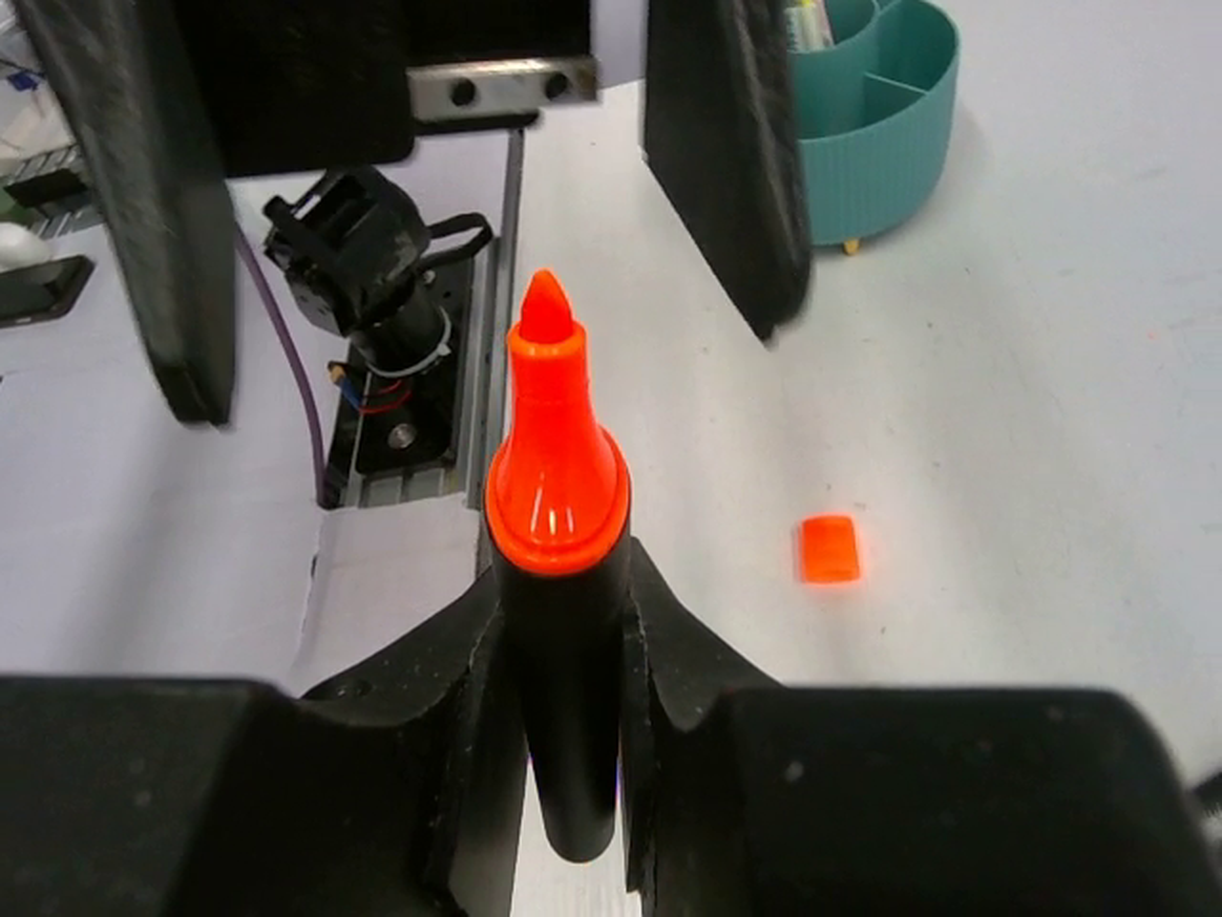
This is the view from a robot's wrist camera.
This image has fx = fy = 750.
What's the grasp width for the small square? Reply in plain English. The width of the small square is 2.7 centimeters.
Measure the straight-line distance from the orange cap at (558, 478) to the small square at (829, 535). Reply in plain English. The actual distance between the orange cap at (558, 478) and the small square at (829, 535) is close to 31.5 centimeters.
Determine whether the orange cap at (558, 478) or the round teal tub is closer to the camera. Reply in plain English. Of the two, the orange cap at (558, 478) and the round teal tub, the one nearest the camera is the orange cap.
